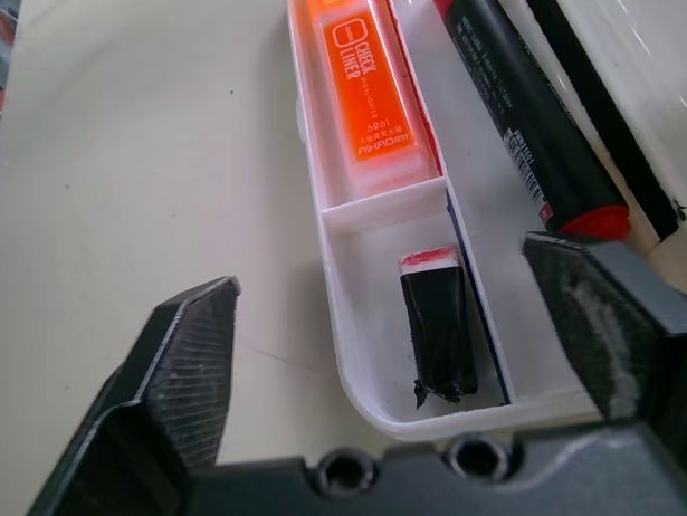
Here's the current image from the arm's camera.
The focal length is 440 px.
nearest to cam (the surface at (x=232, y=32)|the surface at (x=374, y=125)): surface at (x=374, y=125)
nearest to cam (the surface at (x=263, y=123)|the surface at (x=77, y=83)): surface at (x=263, y=123)
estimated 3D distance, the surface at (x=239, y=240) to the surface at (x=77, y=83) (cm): 13.6
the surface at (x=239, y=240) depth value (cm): 15.0
